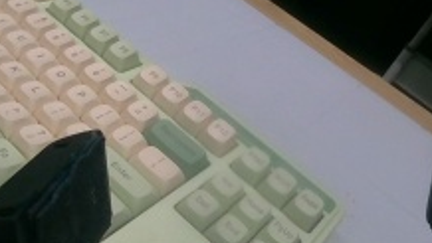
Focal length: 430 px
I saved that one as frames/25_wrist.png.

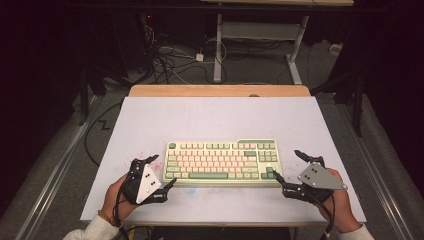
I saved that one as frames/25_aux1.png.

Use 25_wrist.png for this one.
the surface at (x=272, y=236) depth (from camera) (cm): 20.9
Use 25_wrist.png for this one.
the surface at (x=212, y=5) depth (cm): 47.9
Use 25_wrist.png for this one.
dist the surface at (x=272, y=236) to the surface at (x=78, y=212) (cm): 14.3
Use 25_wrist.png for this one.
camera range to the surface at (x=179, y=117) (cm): 25.6
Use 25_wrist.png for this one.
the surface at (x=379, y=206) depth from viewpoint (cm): 31.6
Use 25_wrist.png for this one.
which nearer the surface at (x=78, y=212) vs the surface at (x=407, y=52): surface at (x=78, y=212)
